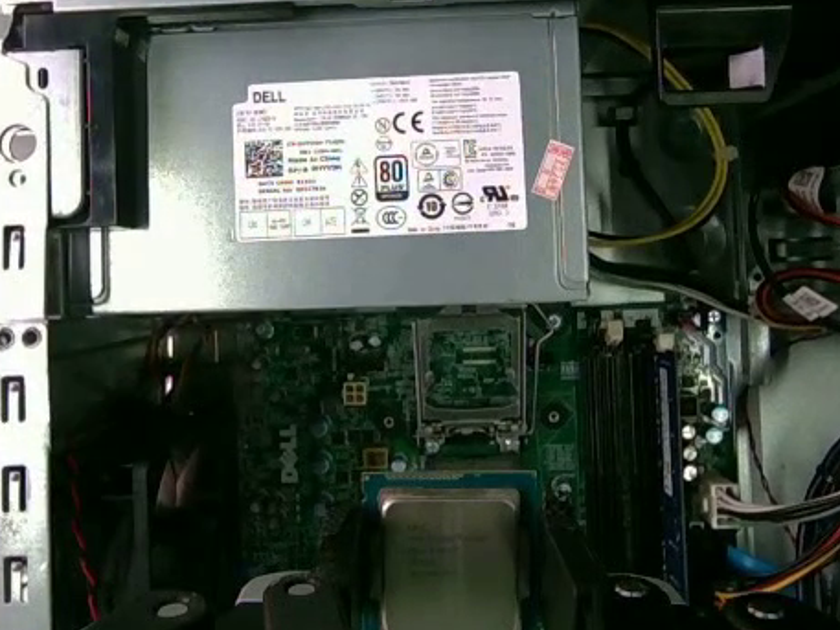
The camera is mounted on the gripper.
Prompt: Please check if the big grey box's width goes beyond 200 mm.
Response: No

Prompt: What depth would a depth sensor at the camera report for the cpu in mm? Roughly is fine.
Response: 154 mm

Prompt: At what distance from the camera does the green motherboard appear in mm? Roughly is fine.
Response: 332 mm

